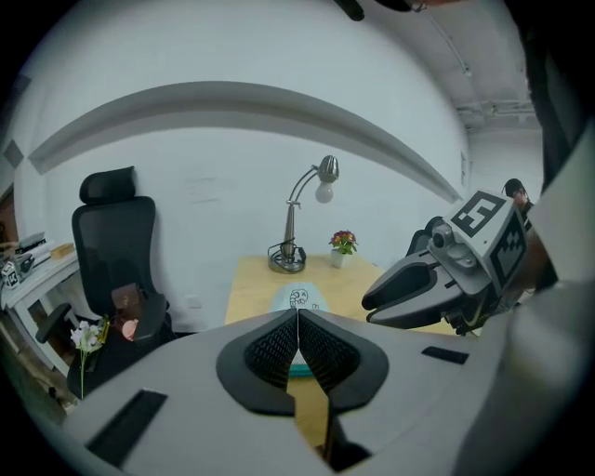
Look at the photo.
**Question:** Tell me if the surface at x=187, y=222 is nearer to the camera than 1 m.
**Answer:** Yes.

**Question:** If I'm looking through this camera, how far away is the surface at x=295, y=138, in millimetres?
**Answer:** 661 mm, roughly.

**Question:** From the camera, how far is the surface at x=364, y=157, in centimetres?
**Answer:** It's about 83 cm away.

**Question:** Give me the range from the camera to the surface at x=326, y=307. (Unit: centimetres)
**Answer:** That's 28 cm.

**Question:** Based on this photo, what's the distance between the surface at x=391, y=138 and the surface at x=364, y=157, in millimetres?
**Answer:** Around 237 mm.

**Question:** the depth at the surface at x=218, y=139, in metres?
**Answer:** About 0.54 m.

